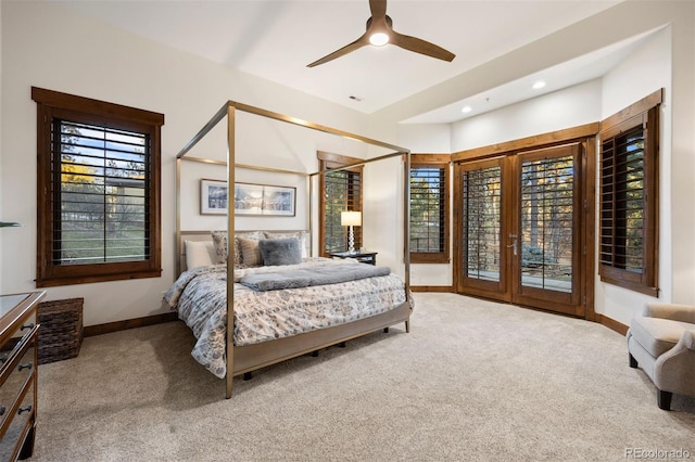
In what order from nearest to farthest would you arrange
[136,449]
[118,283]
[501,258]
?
[136,449] < [118,283] < [501,258]

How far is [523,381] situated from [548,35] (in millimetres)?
3712

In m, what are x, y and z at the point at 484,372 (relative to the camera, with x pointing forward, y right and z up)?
(2.46, 1.10, -1.13)

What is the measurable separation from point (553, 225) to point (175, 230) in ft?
16.0

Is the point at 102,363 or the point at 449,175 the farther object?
the point at 449,175

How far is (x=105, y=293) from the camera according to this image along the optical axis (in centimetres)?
331

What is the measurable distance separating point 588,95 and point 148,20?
5.14 metres

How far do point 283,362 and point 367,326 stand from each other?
0.85 metres

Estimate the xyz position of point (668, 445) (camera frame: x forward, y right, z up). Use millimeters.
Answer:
(1647, 1717, -1147)

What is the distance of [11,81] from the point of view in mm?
2842

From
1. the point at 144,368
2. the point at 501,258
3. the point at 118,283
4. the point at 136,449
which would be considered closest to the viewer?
the point at 136,449

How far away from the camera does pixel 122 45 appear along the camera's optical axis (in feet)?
11.1

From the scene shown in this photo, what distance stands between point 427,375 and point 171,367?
2074 millimetres

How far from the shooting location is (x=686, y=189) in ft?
8.94

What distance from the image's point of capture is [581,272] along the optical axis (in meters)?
3.91

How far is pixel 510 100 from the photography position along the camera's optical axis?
441 centimetres

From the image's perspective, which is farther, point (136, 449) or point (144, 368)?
point (144, 368)

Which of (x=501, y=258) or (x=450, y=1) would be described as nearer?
(x=450, y=1)

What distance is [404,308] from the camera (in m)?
3.35

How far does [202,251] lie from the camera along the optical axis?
3689 millimetres

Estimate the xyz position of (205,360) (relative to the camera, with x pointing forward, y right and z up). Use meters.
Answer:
(2.05, -0.94, -0.87)

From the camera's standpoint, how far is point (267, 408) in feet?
6.45

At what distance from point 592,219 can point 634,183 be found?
70cm
